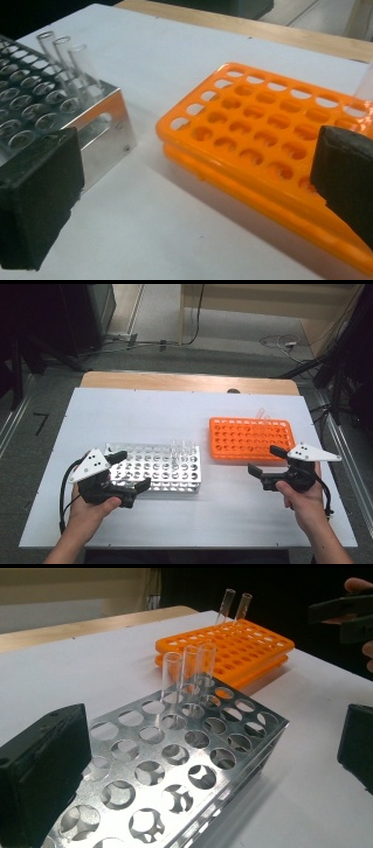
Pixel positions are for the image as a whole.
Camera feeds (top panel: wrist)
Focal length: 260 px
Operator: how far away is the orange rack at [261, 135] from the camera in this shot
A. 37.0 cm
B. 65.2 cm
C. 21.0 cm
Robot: C
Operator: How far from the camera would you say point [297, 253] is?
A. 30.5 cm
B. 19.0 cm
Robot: B
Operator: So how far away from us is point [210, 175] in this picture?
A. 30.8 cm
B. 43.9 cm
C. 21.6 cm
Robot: C
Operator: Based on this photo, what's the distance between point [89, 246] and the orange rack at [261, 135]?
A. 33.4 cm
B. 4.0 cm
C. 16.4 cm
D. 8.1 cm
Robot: C
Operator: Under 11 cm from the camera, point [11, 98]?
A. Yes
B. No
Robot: B
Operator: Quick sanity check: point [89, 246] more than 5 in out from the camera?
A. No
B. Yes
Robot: B
